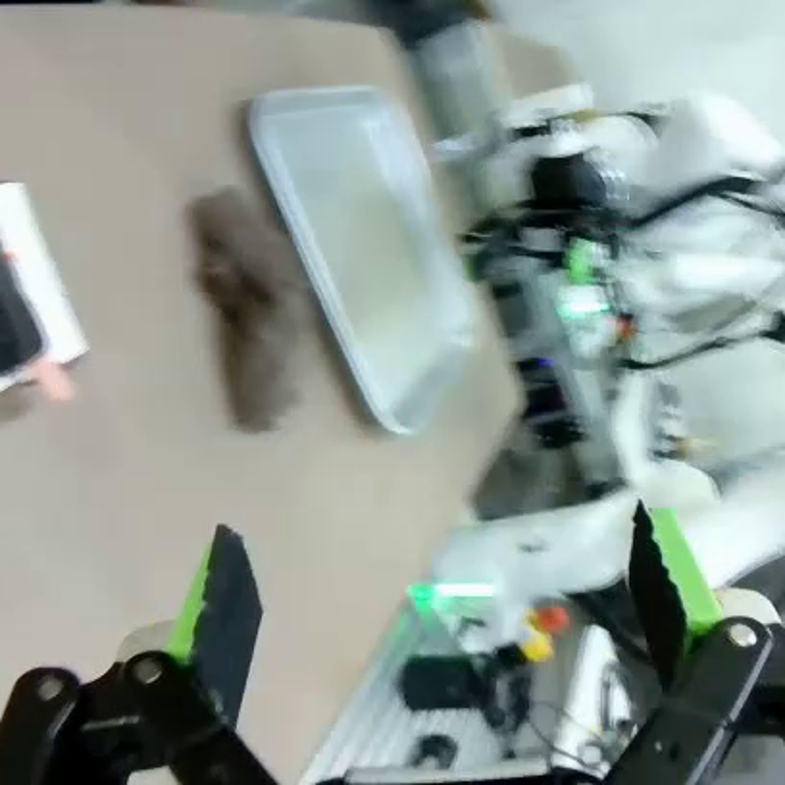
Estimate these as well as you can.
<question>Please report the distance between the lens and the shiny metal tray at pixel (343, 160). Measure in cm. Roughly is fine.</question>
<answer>I'd estimate 75 centimetres.</answer>
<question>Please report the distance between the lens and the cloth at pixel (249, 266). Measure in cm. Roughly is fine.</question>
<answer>I'd estimate 53 centimetres.</answer>
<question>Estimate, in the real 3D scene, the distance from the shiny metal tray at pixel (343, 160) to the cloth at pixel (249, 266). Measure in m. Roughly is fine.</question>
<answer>Approximately 0.27 metres.</answer>
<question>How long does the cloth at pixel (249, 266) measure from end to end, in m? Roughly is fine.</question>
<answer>Roughly 0.19 metres.</answer>
